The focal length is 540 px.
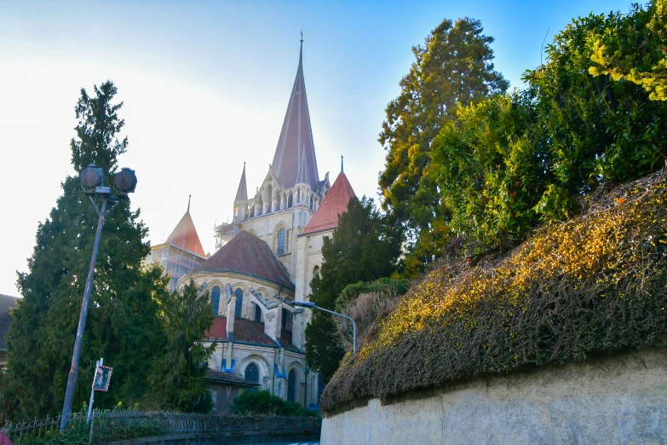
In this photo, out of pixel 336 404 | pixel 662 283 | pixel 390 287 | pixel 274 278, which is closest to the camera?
pixel 662 283

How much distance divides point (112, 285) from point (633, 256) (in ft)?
58.4

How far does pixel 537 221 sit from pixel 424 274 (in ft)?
19.8

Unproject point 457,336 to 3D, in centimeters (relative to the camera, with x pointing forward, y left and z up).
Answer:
(833, -193, -176)

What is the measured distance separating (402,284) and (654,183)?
49.2 ft

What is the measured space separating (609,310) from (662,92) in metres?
2.45

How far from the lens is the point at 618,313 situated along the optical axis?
230 inches

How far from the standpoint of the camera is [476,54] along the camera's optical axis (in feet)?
83.4

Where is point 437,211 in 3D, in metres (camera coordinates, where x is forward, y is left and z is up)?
(22.22, -4.30, 0.44)

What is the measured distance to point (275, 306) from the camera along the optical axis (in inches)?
1567

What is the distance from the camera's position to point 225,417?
22547 mm

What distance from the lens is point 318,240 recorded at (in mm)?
43125

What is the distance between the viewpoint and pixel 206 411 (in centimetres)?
2309

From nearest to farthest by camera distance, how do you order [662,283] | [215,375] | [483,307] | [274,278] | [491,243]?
[662,283] → [483,307] → [491,243] → [215,375] → [274,278]

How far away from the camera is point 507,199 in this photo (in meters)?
8.95

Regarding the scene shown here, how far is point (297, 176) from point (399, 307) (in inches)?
1741

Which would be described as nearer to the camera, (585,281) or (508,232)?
(585,281)

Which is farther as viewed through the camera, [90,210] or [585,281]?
[90,210]

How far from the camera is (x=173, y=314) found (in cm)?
2059

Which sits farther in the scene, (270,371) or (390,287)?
(270,371)

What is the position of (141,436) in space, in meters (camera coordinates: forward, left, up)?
(15.09, 5.39, -6.02)

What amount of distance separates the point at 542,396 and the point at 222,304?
119 ft

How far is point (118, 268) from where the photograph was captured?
20.5m
